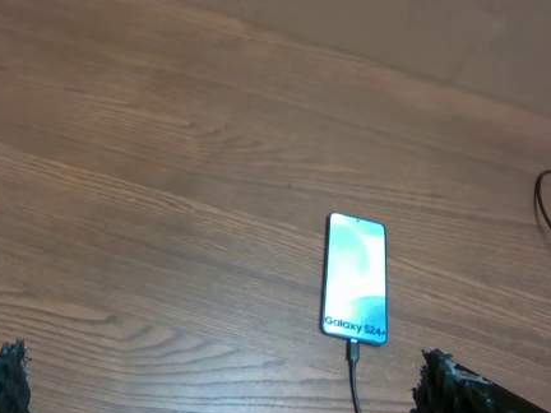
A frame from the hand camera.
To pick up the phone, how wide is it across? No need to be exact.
7 cm

